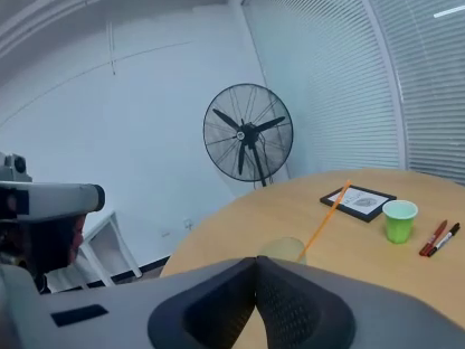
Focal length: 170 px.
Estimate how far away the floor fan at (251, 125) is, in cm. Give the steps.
Real size: about 75.6 cm
Edge pixels: (227, 174), (269, 90)
Size in the image = sqrt((269 - 227)^2 + (174 - 90)^2) = 94 px
Depth = focal length * real size / size in the image = 170 * 75.6 / 94 = 136.7 cm
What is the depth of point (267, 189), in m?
0.852
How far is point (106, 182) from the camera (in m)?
1.275
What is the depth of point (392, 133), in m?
0.659
